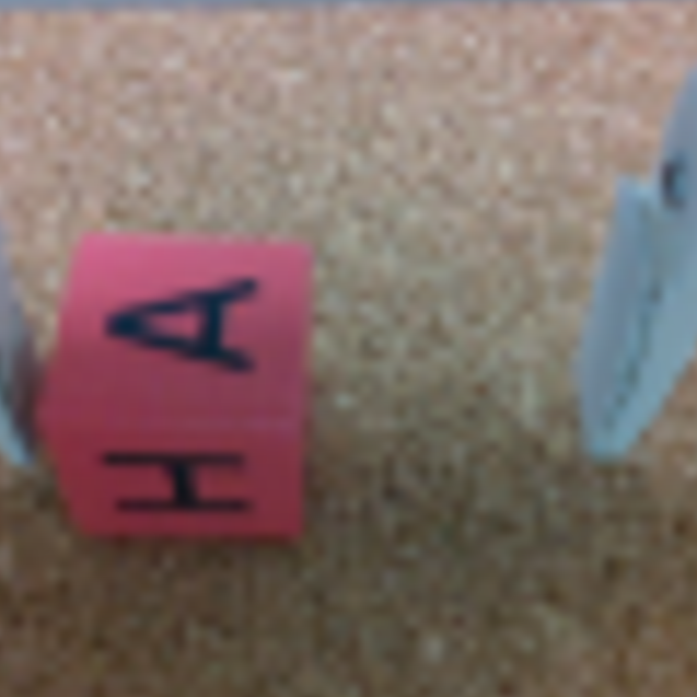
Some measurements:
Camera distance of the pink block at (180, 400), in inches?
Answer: Roughly 5.9 in.
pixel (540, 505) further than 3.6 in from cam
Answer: Yep
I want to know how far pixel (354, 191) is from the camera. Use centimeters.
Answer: It's roughly 22.3 cm from the lens.
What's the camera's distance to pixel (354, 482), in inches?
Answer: 7.4 in from the camera.
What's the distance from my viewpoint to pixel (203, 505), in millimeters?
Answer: Maybe 169 mm.
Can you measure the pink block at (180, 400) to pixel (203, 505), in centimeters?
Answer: Roughly 2.4 cm.
